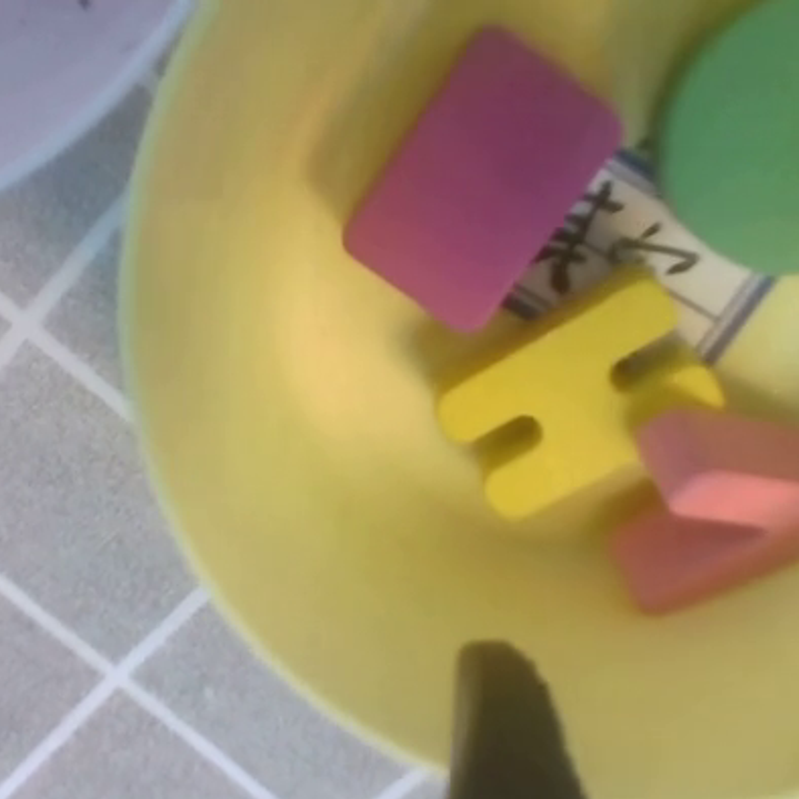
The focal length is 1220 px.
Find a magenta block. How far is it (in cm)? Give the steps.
Pixel: (481, 171)
Endpoints: (399, 289), (561, 69)
Apparent size = √((561 - 399)² + (289 - 69)²) = 273 px
True size ≈ 3.3 cm
Depth = focal length · true size / apparent size = 1220 · 3.3 / 273 = 14.7 cm
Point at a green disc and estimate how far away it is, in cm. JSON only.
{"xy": [795, 132], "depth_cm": 15.2}
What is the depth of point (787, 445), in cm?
16.7
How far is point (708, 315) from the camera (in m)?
0.171
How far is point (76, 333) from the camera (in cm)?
18.7
